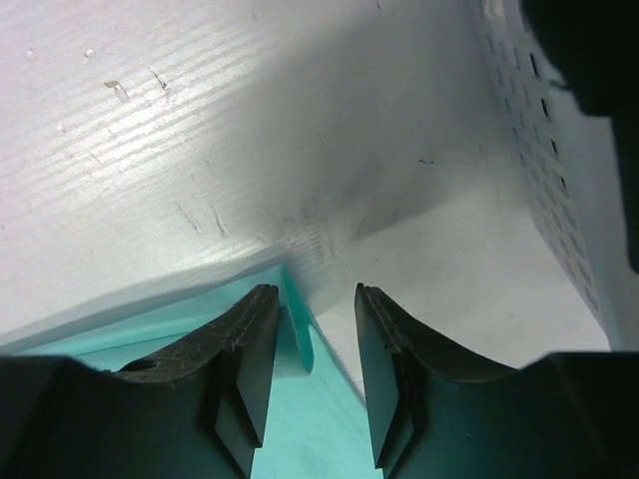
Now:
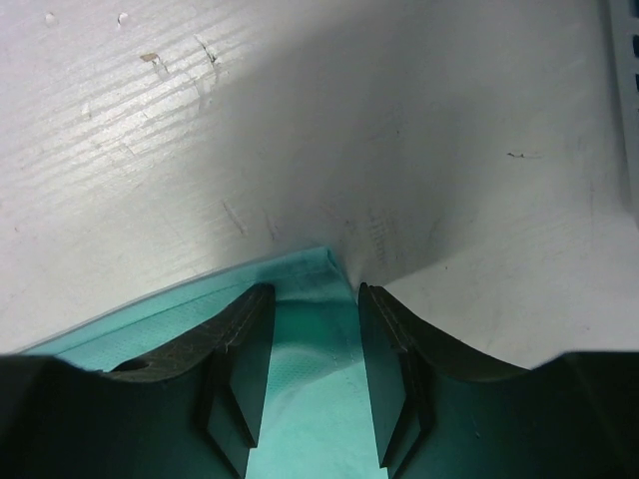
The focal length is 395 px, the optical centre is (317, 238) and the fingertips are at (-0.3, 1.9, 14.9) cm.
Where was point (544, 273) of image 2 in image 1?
[465, 265]
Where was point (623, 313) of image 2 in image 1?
[541, 302]
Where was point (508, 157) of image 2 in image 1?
[420, 163]
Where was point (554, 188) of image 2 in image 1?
[464, 189]
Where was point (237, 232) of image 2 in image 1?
[191, 229]
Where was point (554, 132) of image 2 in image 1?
[457, 141]
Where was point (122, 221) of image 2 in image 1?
[92, 219]
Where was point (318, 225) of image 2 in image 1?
[260, 222]
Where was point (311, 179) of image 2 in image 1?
[251, 182]
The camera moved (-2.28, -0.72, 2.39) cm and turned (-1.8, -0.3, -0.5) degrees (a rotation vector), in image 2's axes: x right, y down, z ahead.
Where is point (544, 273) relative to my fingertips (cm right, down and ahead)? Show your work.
In image 1: (465, 265)
Lens distortion: small
With the camera's turn undone = (465, 265) rotated by (1.8, 0.3, 0.5) degrees = (467, 254)
Disparity in x = 467 - 544 = -77 px
Pixels from centre = 467 - 317 = 150 px
Depth = (focal length × move right - pixels from centre × move ahead) / disparity = (395 × (-2.28) - 150 × 2.39) / (-77) = (-900.6 - 358.5) / (-77) = -1259.1 / (-77) = 16.4 cm
Right of the camera ≈ 9.6 cm
Down from the camera ≈ 1.5 cm
Offset = (right, down, depth) - fingertips = (9.6, 1.5, 16.4) - (-0.3, 1.9, 14.9) = (9.9, -0.4, 1.5) cm
Between the fingers? no
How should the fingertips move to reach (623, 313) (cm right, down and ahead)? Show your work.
In image 1: (541, 302)
Lens distortion: small
With the camera's turn undone = (541, 302) rotated by (1.8, 0.3, 0.5) degrees = (542, 291)
Disparity in x = 542 - 623 = -81 px
Pixels from centre = 542 - 317 = 225 px
Depth = (focal length × move right - pixels from centre × move ahead) / disparity = (395 × (-2.28) - 225 × 2.39) / (-81) = (-900.6 - 537.75) / (-81) = -1438.35 / (-81) = 17.8 cm
Right of the camera ≈ 14.0 cm
Down from the camera ≈ 3.5 cm
Offset = (right, down, depth) - fingertips = (14.0, 3.5, 17.8) - (-0.3, 1.9, 14.9) = (14.3, 1.6, 2.9) cm
Between the fingers? no
